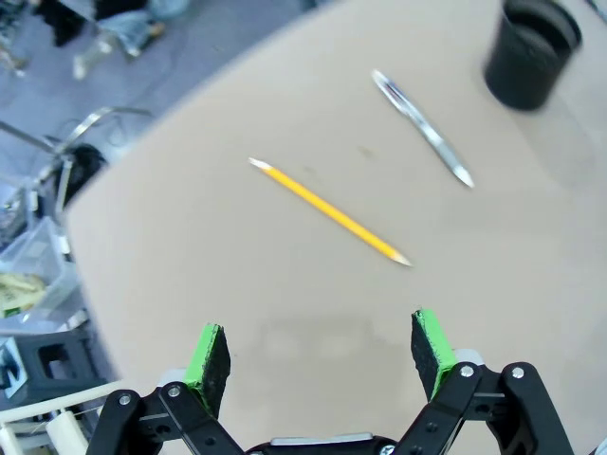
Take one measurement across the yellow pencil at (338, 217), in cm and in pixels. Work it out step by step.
Actual size ≈ 18.6 cm
Edge pixels: (253, 158), (410, 266)
Size in the image = √((410 - 253)² + (266 - 158)²) = 191 px
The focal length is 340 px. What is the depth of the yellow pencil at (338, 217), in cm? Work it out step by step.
Depth = focal length × actual size / size in the image = 340 × 18.6 / 191 = 33.1 cm
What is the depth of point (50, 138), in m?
1.753
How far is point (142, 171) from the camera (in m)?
0.382
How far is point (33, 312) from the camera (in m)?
1.412
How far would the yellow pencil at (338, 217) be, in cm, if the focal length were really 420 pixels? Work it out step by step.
Depth = focal length × actual size / size in the image = 420 × 18.6 / 191 = 40.9 cm
